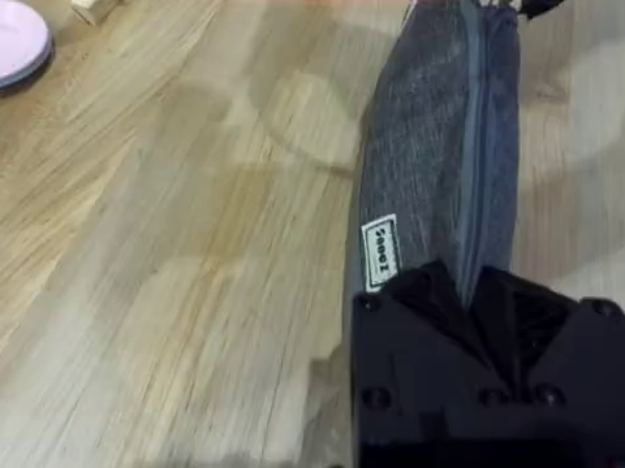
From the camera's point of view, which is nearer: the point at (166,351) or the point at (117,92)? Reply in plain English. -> The point at (166,351).
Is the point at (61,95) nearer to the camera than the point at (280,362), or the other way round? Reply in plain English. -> The point at (280,362), it seems.
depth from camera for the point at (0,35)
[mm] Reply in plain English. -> About 325 millimeters.
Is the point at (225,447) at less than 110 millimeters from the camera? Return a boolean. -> False
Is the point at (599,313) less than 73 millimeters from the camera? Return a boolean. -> False
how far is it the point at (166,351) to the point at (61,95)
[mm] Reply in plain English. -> The distance is about 187 millimeters.
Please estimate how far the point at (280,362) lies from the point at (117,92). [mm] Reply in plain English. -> Estimated: 208 millimeters.
